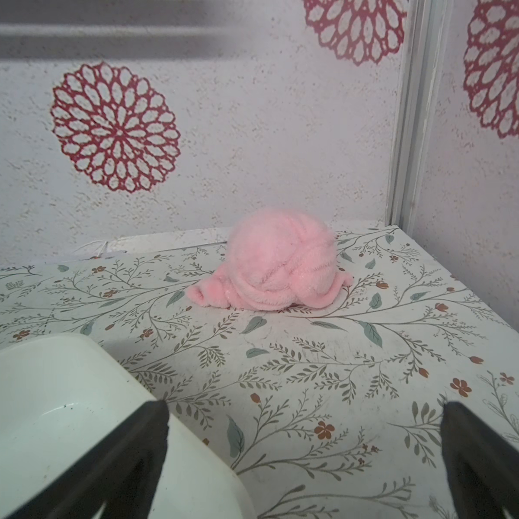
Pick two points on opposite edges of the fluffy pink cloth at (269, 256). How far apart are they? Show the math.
Actual size: about 11.1 cm
Endpoints: (269, 209), (269, 310)
Size in the image = 310 - 209 = 101 px
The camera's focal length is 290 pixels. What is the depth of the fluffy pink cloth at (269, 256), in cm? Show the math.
Distance = focal length * actual size / size in the image = 290 * 11.1 / 101 = 31.9 cm
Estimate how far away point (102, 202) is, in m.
0.469
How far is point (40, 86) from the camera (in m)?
0.395
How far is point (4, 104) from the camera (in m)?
0.393
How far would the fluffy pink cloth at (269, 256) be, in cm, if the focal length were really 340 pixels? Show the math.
Distance = focal length * actual size / size in the image = 340 * 11.1 / 101 = 37.4 cm
